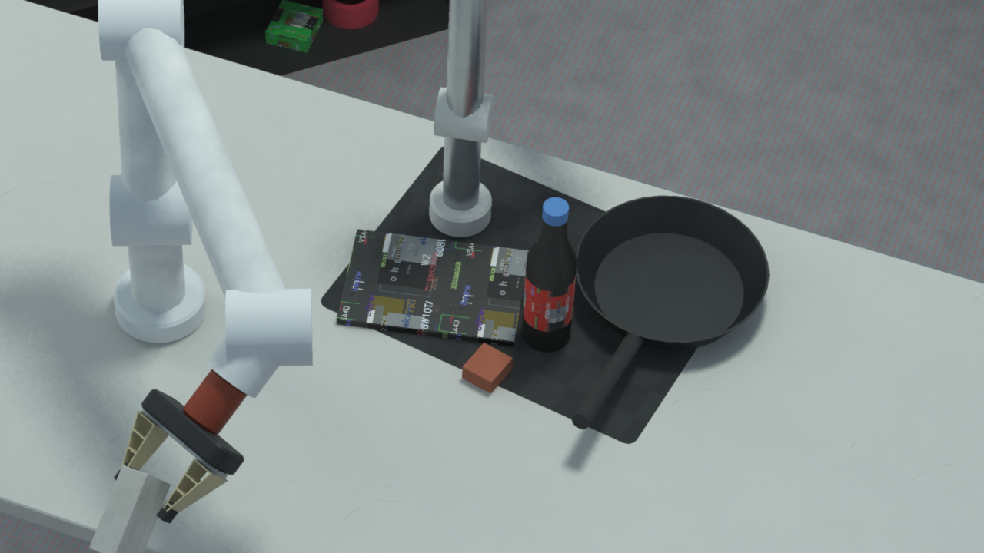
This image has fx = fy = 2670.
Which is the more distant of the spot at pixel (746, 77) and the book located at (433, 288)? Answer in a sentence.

Between the book located at (433, 288) and the spot at pixel (746, 77), the one that lies farther from the camera is the spot at pixel (746, 77).

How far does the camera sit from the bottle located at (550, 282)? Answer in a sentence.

The bottle located at (550, 282) lies at roughly 3.15 m from the camera.

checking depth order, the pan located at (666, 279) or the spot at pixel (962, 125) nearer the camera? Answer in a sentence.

Of the pan located at (666, 279) and the spot at pixel (962, 125), the one in front from the camera's view is the pan located at (666, 279).

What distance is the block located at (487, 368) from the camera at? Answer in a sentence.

The camera sees the block located at (487, 368) at a depth of 3.20 m.

